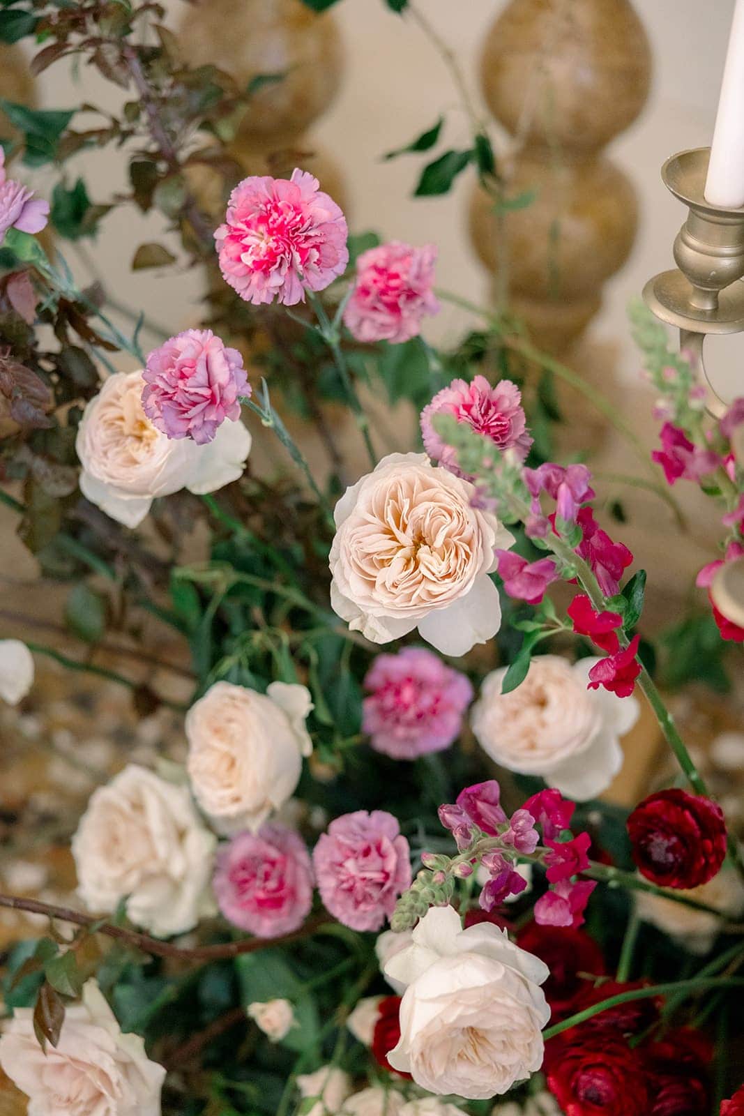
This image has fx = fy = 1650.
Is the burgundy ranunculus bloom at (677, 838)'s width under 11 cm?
yes

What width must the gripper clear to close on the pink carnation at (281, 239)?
6.3 cm

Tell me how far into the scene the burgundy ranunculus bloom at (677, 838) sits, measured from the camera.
85.2 cm

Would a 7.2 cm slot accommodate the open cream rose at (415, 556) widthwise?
no

